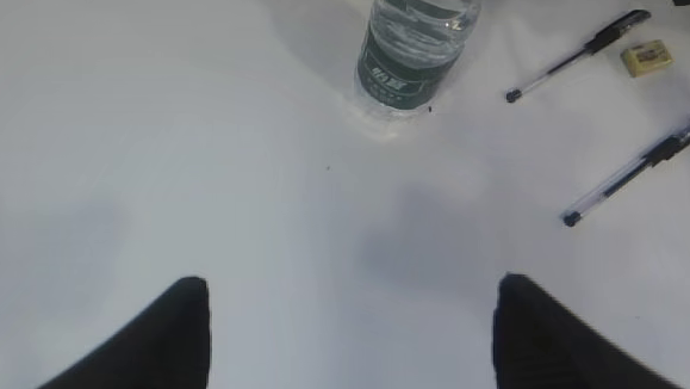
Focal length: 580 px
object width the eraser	24 millimeters
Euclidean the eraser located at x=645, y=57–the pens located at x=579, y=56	50 millimeters
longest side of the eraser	34 millimeters
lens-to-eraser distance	456 millimeters
